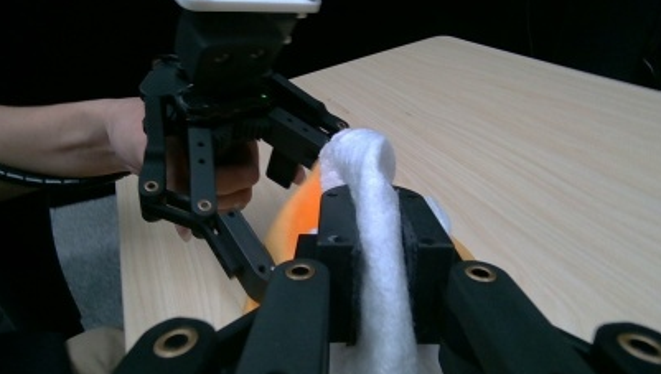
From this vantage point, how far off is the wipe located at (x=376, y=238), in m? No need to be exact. It's 0.08 m away.
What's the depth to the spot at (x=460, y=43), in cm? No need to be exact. 64 cm or so.
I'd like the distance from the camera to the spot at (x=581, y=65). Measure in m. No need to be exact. It's roughly 1.43 m from the lens.
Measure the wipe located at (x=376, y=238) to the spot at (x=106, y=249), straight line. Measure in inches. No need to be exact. Roughly 60 in in a straight line.
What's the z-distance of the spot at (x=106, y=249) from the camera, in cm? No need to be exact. Somewhere near 133 cm.
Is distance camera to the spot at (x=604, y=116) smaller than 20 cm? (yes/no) No.
